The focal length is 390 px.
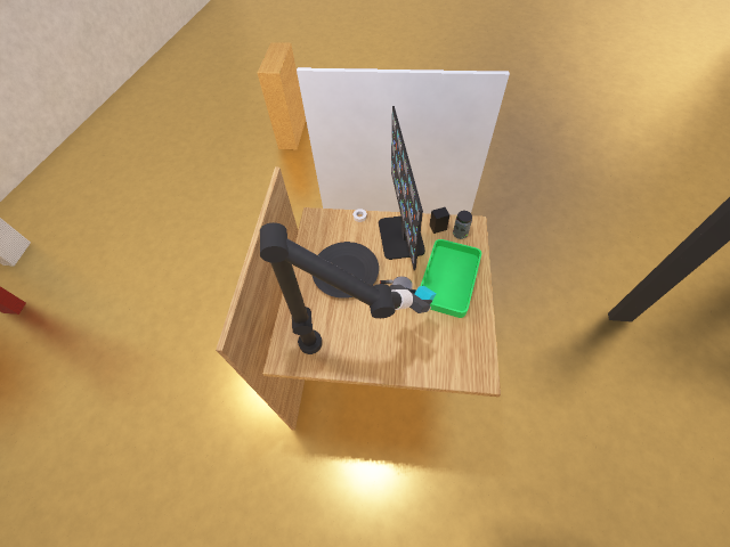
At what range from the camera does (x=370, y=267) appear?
1578mm

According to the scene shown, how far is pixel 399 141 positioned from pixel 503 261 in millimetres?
1615

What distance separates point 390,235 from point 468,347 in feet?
1.849

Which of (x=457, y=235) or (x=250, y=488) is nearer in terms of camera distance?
(x=457, y=235)

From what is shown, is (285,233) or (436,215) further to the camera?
(436,215)

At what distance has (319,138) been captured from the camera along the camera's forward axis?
1844 mm

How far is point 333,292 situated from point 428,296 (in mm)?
432

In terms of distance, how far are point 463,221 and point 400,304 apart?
0.626 metres

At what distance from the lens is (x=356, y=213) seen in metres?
1.726

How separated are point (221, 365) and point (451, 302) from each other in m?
1.549

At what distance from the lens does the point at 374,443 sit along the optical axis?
2098 millimetres

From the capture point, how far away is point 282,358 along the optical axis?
1.395 meters

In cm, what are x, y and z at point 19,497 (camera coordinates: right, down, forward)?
(-177.9, 115.6, 202.8)

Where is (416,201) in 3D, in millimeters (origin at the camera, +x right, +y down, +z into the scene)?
(157, -218, 1186)

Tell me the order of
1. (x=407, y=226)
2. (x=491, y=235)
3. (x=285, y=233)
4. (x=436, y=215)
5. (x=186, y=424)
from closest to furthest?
(x=285, y=233) → (x=407, y=226) → (x=436, y=215) → (x=186, y=424) → (x=491, y=235)

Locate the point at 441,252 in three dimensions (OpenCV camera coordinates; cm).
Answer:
(31.5, -8.6, 161.2)

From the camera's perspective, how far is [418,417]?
2.162m

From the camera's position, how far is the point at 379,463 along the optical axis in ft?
6.713

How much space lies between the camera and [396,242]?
1641 millimetres

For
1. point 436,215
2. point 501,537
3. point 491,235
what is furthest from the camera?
point 491,235

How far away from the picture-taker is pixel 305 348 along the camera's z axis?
1.375 m

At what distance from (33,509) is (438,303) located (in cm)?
229.6

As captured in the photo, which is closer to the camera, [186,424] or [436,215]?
[436,215]
